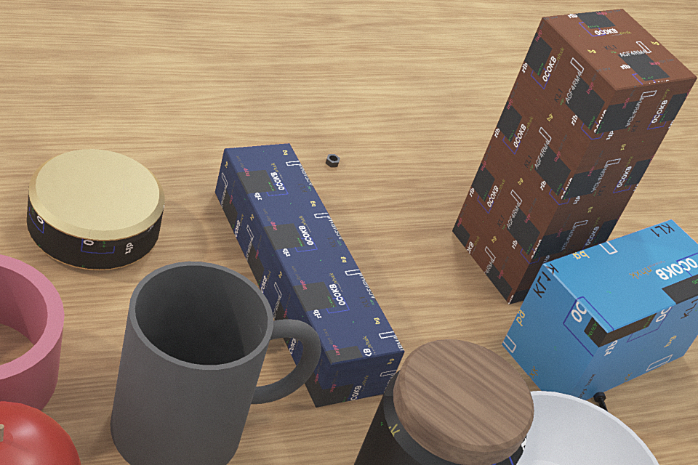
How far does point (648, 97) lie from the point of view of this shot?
26 inches
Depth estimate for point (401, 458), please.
20 inches
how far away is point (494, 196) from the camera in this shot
30 inches
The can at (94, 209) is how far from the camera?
27 inches
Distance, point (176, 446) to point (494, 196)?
12 inches
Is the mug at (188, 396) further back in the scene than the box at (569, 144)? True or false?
False
